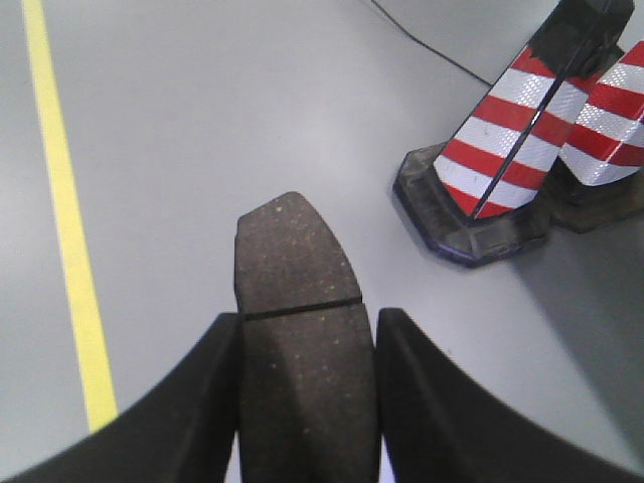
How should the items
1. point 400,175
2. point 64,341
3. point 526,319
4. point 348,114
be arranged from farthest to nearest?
point 348,114, point 400,175, point 526,319, point 64,341

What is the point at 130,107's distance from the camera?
1.414 m

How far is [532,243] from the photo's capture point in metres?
1.276

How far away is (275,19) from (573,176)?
1.073m

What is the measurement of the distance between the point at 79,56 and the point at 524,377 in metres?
1.491

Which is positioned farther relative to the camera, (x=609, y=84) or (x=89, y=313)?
(x=609, y=84)

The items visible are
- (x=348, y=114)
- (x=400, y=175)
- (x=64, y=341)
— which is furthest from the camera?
(x=348, y=114)

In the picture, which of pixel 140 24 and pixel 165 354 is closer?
pixel 165 354

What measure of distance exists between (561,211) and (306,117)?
0.761 meters

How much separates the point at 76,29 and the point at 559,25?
137.1cm

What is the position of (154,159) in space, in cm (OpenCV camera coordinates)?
(-41.7, -16.3, 132.3)

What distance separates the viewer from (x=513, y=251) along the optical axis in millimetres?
1257

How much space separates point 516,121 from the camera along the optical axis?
3.397 ft

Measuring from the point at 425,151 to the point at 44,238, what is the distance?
987 millimetres

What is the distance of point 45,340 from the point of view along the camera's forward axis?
103.4 cm

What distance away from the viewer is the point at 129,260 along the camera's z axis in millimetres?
1155

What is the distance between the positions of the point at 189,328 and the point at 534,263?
875mm

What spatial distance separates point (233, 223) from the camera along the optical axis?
124.8 centimetres

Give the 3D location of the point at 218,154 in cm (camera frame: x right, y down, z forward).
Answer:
(-25.4, -18.2, 136.1)

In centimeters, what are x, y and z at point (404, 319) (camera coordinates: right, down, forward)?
(2.2, 2.3, 11.6)

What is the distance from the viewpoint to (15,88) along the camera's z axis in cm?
139.8

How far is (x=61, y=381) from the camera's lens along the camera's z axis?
99.4 centimetres

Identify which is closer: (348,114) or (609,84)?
(609,84)
